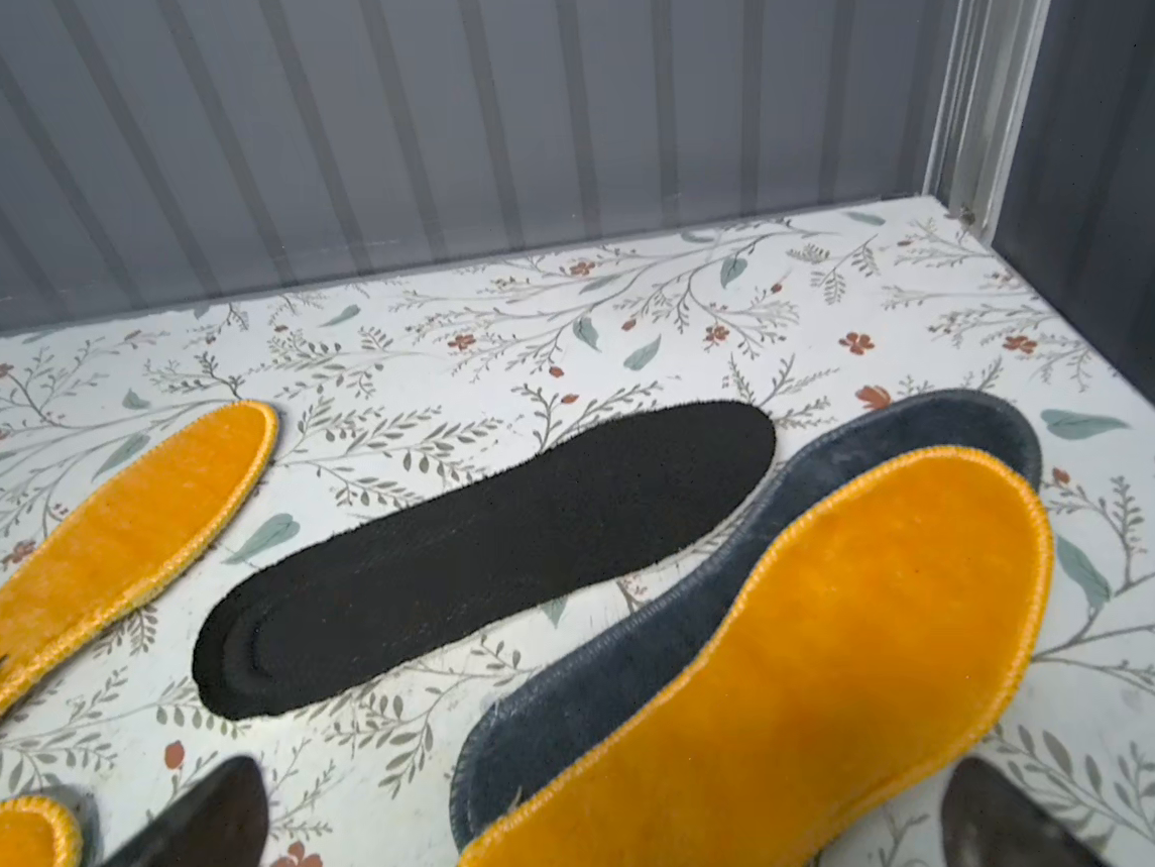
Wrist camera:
With y growing downward, would a filter keeping objects whose y is smaller than the y of the fuzzy grey-blue insole at (878, 435) keep the top orange insole at (772, 684)? -> no
If this photo were flipped top-to-bottom, would the plain black insole at (489, 548) be to the right or left of the top orange insole at (772, 684)? -> left
An instruction says 'move ___ from the fuzzy grey-blue insole at (878, 435) to reach the plain black insole at (489, 548)' in the camera's view. Which word would make it wrong, left or right? -> right
Suppose the right side of the image were blacked out. Would the top orange insole at (772, 684) be hidden? -> yes
